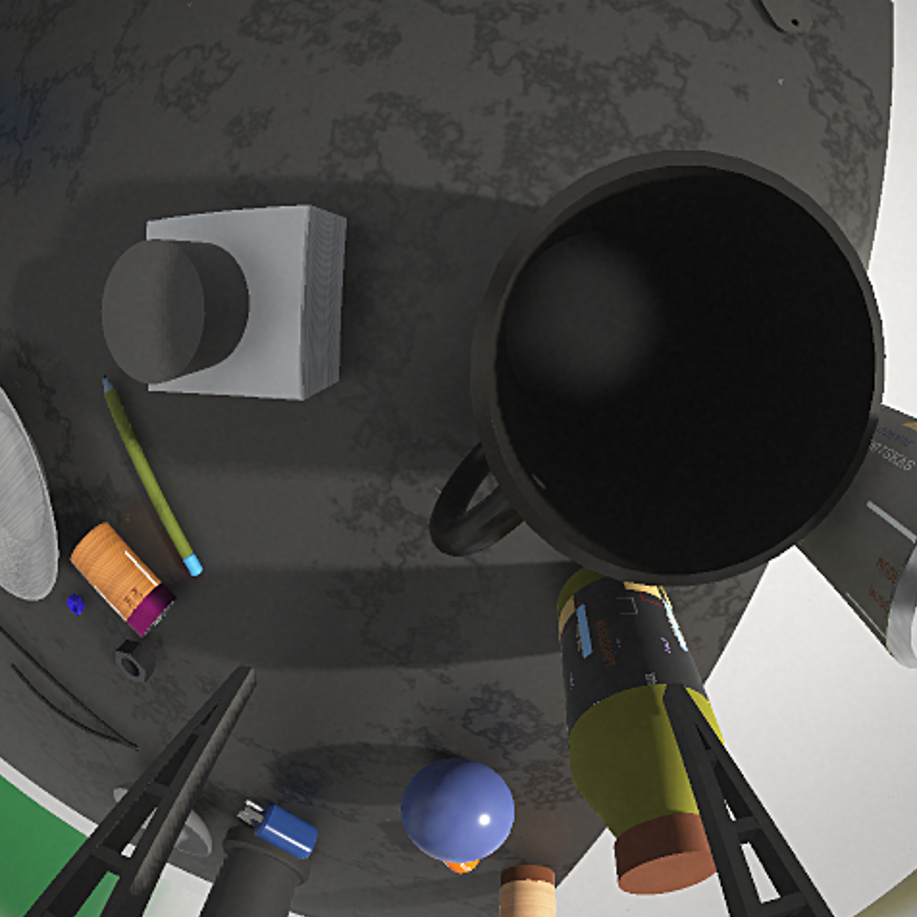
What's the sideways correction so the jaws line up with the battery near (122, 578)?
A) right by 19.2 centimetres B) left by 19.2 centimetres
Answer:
B
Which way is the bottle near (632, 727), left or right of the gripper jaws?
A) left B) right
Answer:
B
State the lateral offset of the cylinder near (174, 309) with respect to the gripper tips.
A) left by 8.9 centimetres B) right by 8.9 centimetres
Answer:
A
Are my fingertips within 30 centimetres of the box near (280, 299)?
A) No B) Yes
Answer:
B
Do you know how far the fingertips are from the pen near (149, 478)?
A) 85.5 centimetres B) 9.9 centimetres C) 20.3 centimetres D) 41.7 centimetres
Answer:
C
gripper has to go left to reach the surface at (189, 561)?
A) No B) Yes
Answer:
B
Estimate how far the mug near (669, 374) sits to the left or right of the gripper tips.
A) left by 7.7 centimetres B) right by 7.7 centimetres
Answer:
B
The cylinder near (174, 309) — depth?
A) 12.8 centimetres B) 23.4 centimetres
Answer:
A
